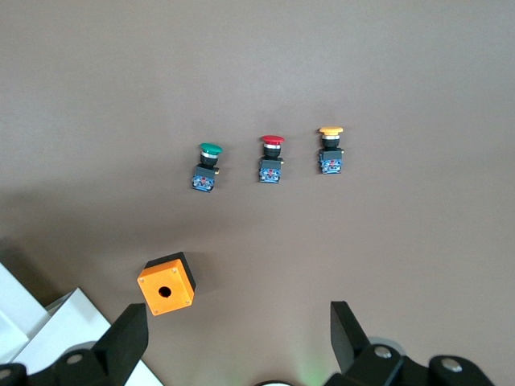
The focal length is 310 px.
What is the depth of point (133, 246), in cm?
57.4
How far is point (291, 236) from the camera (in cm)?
58.7
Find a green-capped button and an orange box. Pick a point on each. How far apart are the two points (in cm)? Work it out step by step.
Green-capped button: pixel (208, 165), depth ≈ 52.2 cm
Orange box: pixel (166, 284), depth ≈ 52.9 cm
Offset across the image ≈ 21.5 cm
Depth offset = 52.9 − 52.2 = 0.7 cm
Straight-line distance = √(offset across the image² + depth offset²) = √(21.5² + 0.7²) = 21.5 cm
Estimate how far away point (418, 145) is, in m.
0.557
